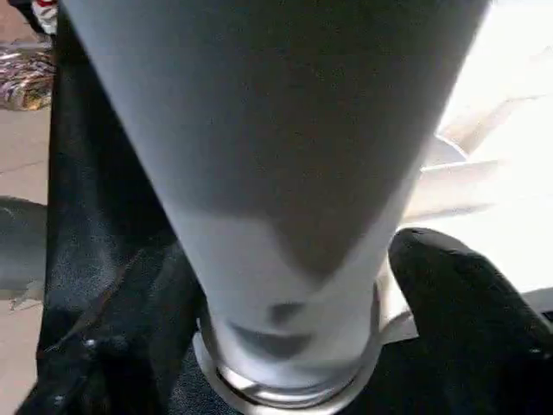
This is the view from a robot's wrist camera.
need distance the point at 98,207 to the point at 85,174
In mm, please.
23 mm
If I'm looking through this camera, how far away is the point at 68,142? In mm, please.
183 mm
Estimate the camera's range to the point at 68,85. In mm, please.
200 mm
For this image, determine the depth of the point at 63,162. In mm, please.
176 mm
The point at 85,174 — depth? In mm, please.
174 mm
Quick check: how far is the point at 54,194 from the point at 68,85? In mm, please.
76 mm
